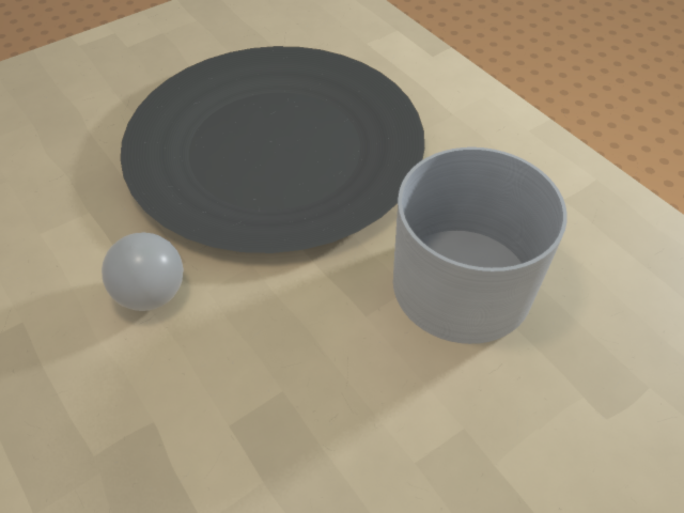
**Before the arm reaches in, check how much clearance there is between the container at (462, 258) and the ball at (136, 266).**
15.5 cm

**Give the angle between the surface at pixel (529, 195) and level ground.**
89 degrees

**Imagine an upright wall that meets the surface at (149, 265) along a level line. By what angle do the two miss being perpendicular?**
36 degrees

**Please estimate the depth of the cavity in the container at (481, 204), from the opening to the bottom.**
8.7 cm

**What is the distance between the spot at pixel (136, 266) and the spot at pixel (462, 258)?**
24.5 cm

